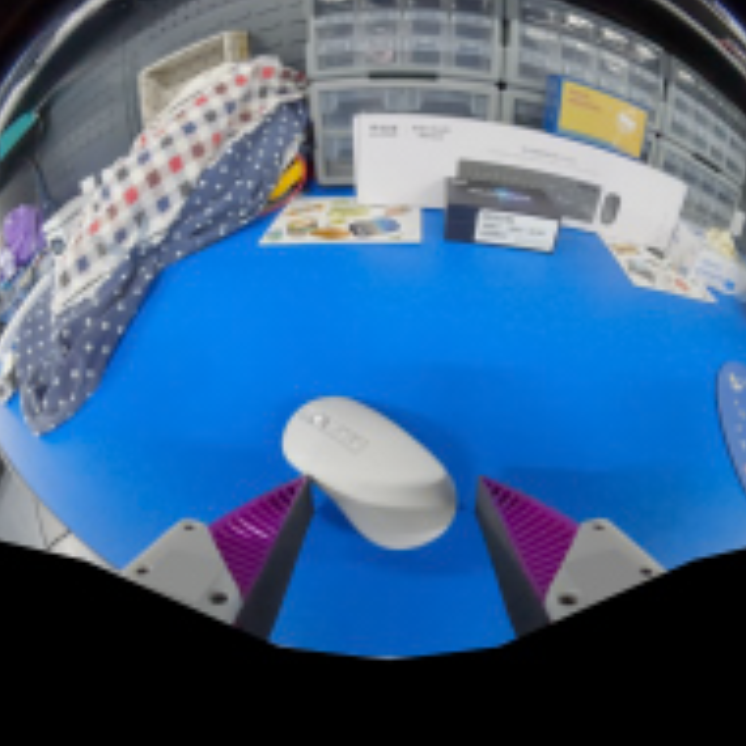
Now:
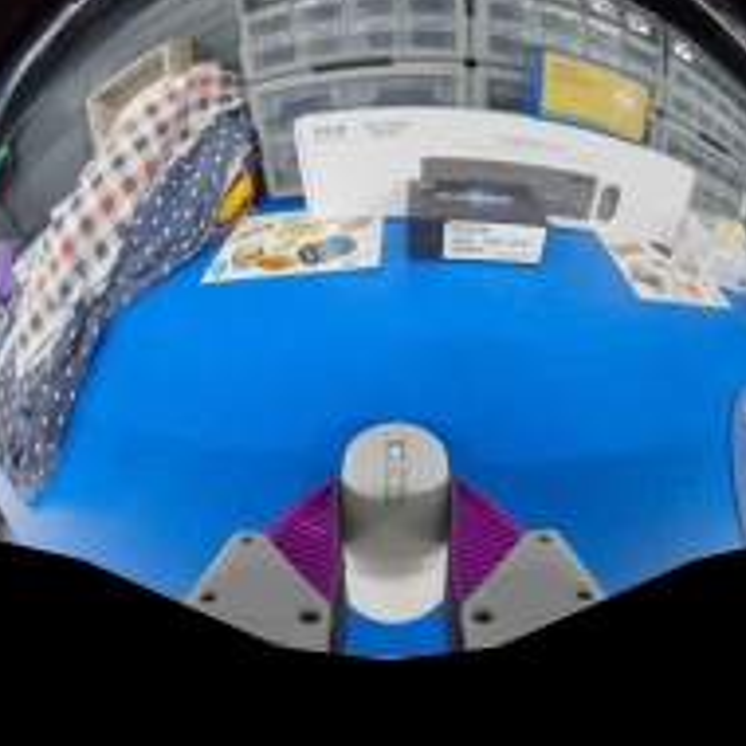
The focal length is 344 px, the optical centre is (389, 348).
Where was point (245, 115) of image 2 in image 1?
[303, 108]
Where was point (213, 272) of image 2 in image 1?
[269, 237]
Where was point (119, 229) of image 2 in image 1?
[184, 188]
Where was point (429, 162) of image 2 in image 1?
[464, 164]
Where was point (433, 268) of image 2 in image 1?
[465, 249]
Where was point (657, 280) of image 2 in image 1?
[650, 274]
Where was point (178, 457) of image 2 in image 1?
[242, 374]
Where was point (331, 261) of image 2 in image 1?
[380, 235]
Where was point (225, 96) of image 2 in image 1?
[283, 88]
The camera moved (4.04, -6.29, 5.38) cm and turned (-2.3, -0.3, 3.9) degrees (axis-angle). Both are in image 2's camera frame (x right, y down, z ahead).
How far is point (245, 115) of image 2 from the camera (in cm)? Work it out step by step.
In image 1: (303, 108)
Lens distortion: too large to triangulate
Depth: about 36.3 cm
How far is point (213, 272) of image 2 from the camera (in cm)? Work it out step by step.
In image 1: (269, 237)
Lens distortion: too large to triangulate
Depth: about 35.9 cm
